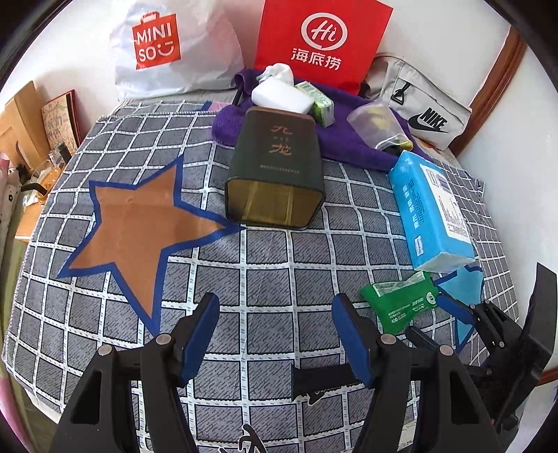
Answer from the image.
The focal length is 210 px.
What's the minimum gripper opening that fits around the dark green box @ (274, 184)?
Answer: 7.4 cm
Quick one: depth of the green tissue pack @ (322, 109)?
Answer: 26.3 cm
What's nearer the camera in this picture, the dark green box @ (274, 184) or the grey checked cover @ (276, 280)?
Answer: the dark green box
